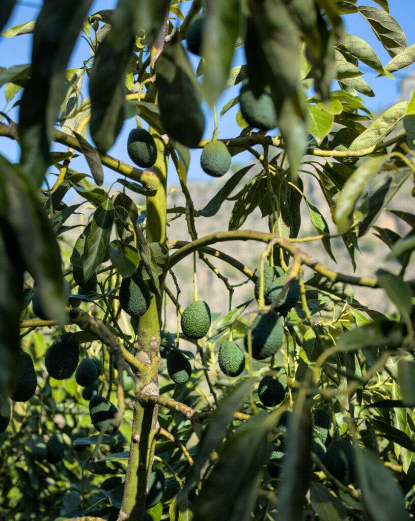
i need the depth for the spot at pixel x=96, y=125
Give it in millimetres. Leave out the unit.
1120
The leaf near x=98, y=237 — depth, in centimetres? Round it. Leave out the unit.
142
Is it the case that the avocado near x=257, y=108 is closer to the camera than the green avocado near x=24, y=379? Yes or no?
Yes
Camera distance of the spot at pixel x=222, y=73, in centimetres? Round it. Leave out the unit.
91
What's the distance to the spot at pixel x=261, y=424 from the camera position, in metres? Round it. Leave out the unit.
1.11
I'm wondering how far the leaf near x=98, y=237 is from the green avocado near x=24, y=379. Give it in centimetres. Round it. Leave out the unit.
33
